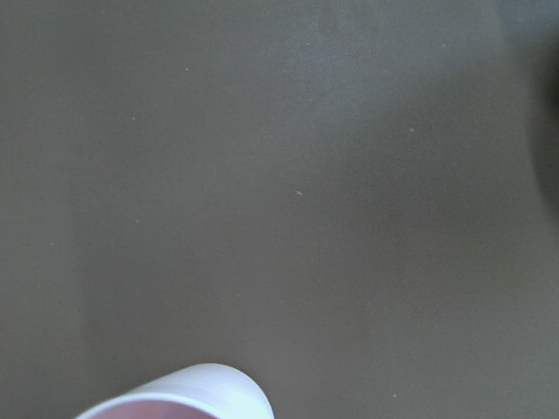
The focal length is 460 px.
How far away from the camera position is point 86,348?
0.215 metres

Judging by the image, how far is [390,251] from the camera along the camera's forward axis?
21.1 centimetres

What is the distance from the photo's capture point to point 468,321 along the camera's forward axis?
0.677ft

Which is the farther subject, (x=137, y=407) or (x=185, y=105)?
(x=185, y=105)

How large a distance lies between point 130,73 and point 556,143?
0.200 m

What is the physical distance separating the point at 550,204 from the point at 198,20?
18.4 cm

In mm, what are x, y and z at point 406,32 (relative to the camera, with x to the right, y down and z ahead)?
(59, -83, 219)

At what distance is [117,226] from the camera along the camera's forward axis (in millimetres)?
219

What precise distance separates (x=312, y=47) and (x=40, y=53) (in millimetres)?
134

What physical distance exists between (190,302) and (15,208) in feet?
0.320

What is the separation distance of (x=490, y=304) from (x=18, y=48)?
0.839 feet

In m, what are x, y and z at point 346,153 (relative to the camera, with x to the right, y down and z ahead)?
(0.031, -0.026, 0.216)

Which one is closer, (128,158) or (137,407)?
(137,407)

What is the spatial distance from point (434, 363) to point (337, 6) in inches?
6.71

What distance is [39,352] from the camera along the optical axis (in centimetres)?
21.6

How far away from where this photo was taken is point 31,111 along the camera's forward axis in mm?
227

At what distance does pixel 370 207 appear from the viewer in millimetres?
213

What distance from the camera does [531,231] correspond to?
0.208 m

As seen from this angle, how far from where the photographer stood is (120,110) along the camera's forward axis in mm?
224

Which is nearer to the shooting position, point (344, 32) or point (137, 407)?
point (137, 407)

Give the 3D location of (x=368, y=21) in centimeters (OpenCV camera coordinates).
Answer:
(4.2, -8.9, 22.1)
